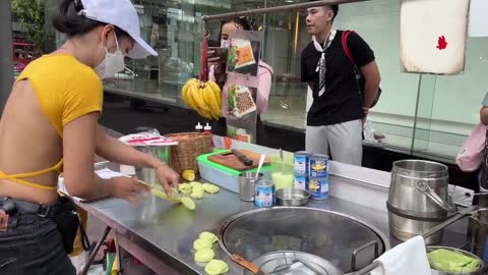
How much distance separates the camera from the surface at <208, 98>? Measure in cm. 263 cm
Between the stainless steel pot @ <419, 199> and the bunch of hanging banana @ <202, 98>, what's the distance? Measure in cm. 116 cm
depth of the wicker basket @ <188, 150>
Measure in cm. 244 cm
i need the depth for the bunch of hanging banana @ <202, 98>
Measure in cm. 263 cm
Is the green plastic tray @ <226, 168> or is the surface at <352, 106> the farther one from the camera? The surface at <352, 106>
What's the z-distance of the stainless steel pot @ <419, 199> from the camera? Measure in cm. 177 cm
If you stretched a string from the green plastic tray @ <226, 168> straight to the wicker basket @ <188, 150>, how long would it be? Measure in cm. 23 cm
